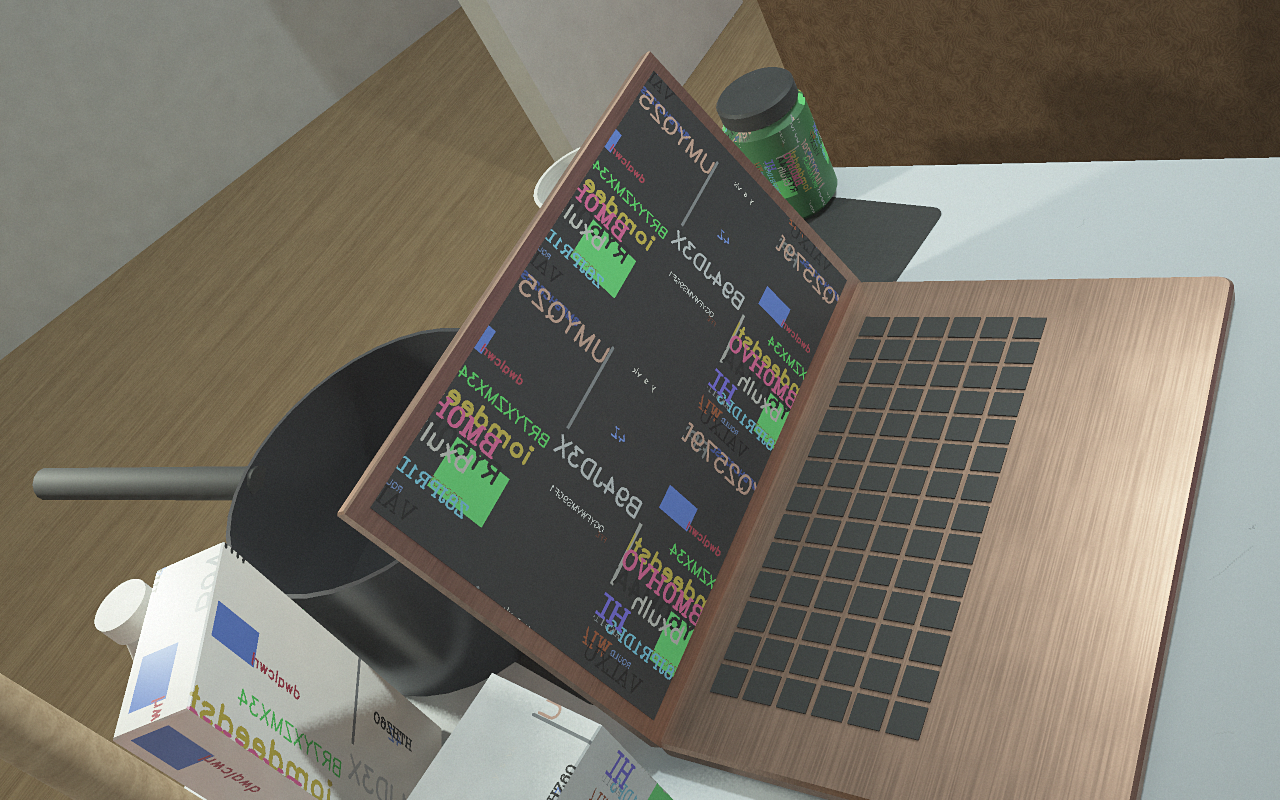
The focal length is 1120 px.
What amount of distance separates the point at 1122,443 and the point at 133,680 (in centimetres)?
47.9

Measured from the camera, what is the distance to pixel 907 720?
0.513 metres

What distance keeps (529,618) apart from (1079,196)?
0.444 m

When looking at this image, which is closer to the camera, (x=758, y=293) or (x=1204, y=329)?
(x=1204, y=329)

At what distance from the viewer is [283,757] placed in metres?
0.501

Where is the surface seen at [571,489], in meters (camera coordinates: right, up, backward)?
(-0.034, -0.045, -0.558)

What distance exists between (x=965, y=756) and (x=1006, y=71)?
74.5 centimetres

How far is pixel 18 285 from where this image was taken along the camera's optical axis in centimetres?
346.1

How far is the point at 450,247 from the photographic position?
275.7 cm

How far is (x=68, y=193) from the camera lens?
11.253ft

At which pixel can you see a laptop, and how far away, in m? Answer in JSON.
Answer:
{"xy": [810, 483], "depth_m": 0.632}

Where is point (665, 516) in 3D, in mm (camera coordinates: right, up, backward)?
(14, -62, -592)

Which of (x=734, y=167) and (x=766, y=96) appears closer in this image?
(x=734, y=167)

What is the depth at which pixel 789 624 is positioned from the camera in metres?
0.575

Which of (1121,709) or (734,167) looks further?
(734,167)

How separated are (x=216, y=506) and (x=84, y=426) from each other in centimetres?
77.7

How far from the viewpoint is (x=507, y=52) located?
7.719ft

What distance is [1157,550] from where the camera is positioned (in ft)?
1.696
